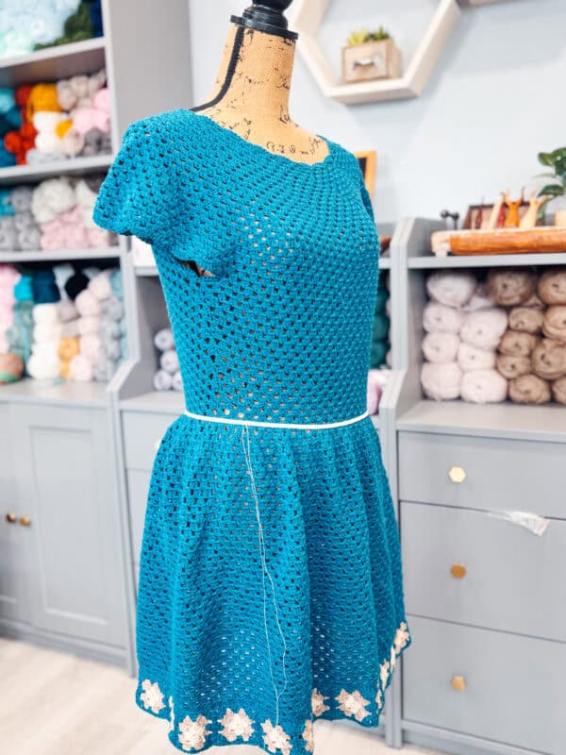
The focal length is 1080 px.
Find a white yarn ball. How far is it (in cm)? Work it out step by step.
Pixel: (451, 286)
Edges: (426, 287), (475, 286)
Size in pixels = √((475 - 426)² + (287 - 286)²) = 49 px
True size ≈ 9.6 cm
Depth = focal length × true size / size in pixels = 1080 × 9.6 / 49 = 211.6 cm
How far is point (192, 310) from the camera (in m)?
1.408
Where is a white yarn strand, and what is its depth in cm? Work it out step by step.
Pixel: (264, 572)
Edges: (244, 425), (278, 722)
Size in pixels = √((278 - 244)² + (722 - 425)²) = 299 px
True size ≈ 38.9 cm
Depth = focal length × true size / size in pixels = 1080 × 38.9 / 299 = 140.5 cm
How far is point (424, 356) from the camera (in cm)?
218.8
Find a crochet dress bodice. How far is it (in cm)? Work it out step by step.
Pixel: (256, 267)
Edges: (165, 114), (343, 417)
Size in pixels = √((343 - 165)² + (417 - 114)²) = 351 px
True size ≈ 45.5 cm
Depth = focal length × true size / size in pixels = 1080 × 45.5 / 351 = 140.0 cm
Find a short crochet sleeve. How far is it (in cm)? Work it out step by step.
Pixel: (136, 187)
Edges: (131, 235), (141, 120)
Size in pixels = √((141 - 131)² + (235 - 120)²) = 115 px
True size ≈ 14.3 cm
Depth = focal length × true size / size in pixels = 1080 × 14.3 / 115 = 134.3 cm
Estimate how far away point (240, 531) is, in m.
1.403
